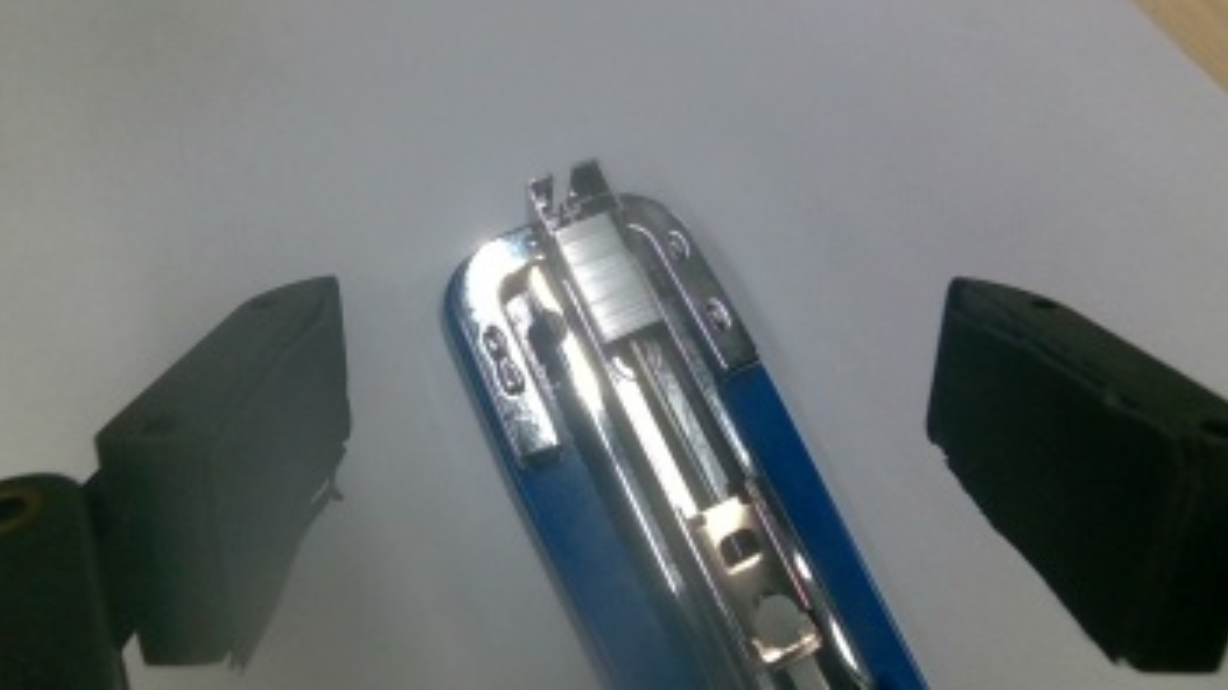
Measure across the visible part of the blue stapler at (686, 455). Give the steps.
True size ≈ 5.4 cm
Edges: (537, 531), (781, 408)
Size in pixels = √((781 − 537)² + (531 − 408)²) = 273 px
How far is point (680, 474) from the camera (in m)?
0.13
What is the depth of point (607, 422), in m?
0.14
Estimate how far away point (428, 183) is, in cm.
18.6
